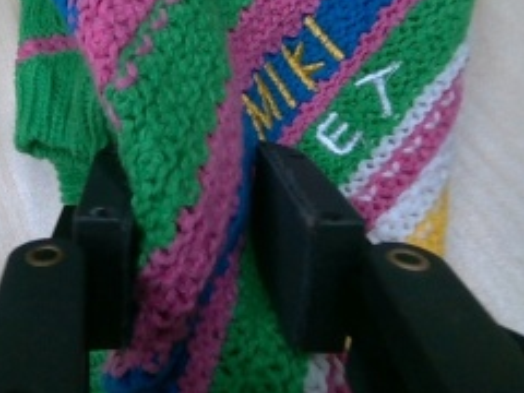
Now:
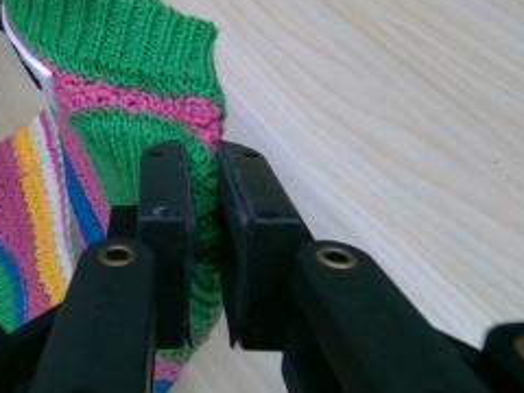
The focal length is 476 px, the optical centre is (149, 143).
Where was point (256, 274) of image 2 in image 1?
on the gripper
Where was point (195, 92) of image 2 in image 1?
moved
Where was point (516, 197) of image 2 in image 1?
out of view
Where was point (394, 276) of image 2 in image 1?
out of view
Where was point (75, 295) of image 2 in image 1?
on the gripper
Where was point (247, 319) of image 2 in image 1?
on the gripper
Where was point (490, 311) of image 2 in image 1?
out of view
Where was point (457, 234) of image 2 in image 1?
out of view
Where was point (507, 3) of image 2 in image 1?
out of view
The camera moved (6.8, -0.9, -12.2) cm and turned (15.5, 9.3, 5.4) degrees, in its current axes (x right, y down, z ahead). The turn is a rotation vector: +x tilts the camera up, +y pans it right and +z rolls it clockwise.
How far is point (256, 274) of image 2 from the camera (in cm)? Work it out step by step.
In image 1: it moves with the camera, so can't triangulate
Depth ≈ 7.5 cm
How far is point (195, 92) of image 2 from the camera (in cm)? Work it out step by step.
In image 1: it moved, so can't triangulate
Depth ≈ 11.9 cm
